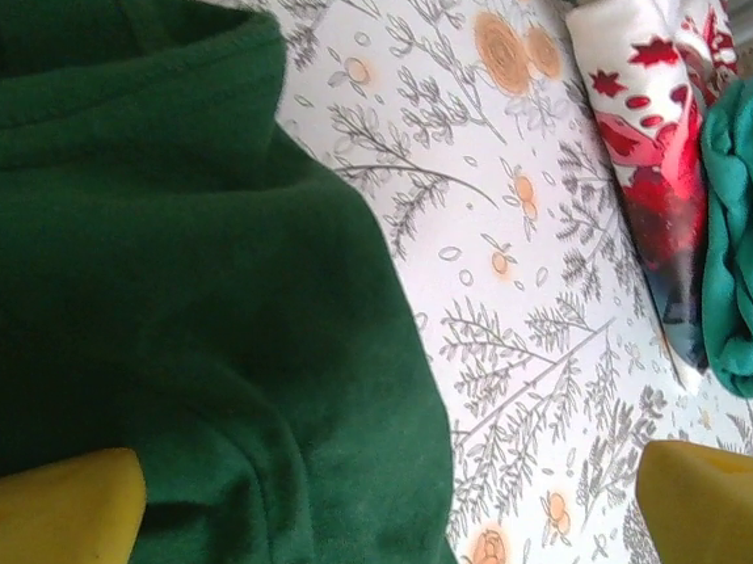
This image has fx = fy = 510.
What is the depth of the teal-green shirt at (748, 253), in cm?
26.2
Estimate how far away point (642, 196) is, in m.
0.268
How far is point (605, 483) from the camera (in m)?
0.223
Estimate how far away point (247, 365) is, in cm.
10.9
